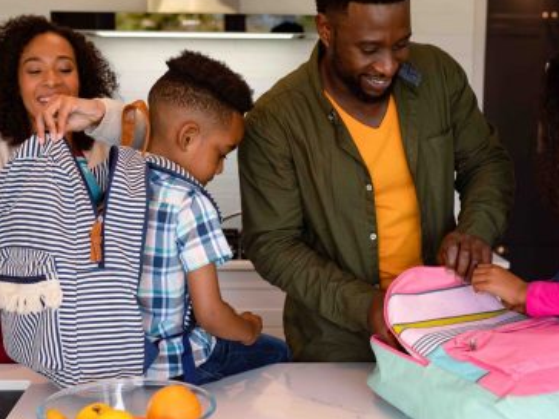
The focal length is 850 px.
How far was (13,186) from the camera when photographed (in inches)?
46.6

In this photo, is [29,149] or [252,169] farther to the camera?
[252,169]

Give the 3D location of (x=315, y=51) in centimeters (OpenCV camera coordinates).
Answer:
(7, -31, 167)

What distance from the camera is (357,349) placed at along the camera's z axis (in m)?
1.64

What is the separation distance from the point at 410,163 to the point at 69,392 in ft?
2.61

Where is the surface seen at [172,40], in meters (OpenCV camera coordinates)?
(-0.41, -0.65, 3.30)

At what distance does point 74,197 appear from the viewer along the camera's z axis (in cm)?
116

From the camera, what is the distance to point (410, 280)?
1.30 m

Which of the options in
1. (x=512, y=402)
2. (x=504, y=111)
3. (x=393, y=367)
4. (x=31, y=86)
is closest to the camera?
(x=512, y=402)

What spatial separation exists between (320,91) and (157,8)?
60.3 inches

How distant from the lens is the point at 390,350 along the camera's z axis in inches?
48.0

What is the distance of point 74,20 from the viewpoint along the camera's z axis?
2.84 meters

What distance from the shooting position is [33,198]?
1.16m

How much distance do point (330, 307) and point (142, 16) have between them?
1.70 m

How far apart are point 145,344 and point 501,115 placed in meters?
4.61

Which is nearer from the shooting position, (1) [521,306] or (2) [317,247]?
(1) [521,306]

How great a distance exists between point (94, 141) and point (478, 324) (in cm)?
94

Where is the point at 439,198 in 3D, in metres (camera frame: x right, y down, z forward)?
(0.31, -0.02, 1.63)

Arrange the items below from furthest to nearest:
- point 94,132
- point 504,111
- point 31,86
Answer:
point 504,111 → point 31,86 → point 94,132

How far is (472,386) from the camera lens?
107 centimetres

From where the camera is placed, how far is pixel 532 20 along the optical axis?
5.39 metres

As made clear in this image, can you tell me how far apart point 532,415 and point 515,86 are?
4.68 meters

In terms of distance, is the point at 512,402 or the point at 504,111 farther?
the point at 504,111
